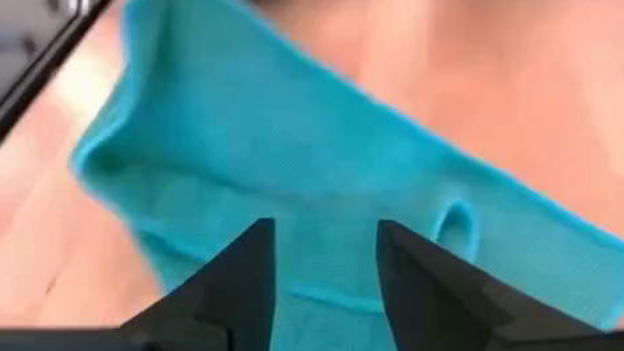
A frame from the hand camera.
Prompt: What is the true 3D distance from the surface at <144, 224> to the surface at <38, 216>? Answer in cm. Round it. Number only.
Response: 9

Prompt: Is the surface at <271, 163> at less than 52 cm from the camera?
Response: yes

Prompt: Compute the depth of the surface at <144, 224> in camera coordinates. Answer in cm. Round it. Number only.
Response: 20

Prompt: Compute the norm of the vector from the surface at <483, 320> to the surface at <421, 211>. Answer in cm. Round it. Number only.
Response: 17

